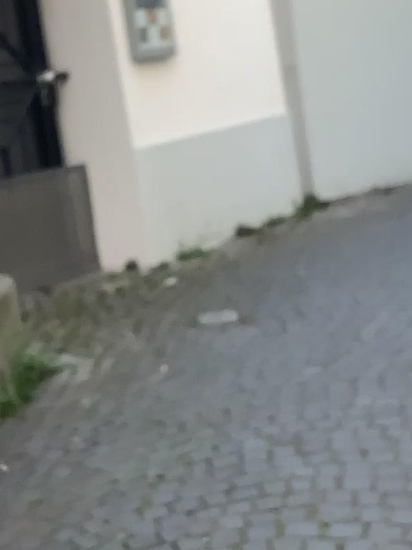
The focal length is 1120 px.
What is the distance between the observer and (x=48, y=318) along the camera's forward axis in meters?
4.85

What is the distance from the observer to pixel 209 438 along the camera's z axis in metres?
3.42

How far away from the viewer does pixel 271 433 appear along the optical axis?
3401 millimetres

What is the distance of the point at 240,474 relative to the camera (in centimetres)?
312

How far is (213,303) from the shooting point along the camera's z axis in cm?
494

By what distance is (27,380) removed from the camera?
391 centimetres
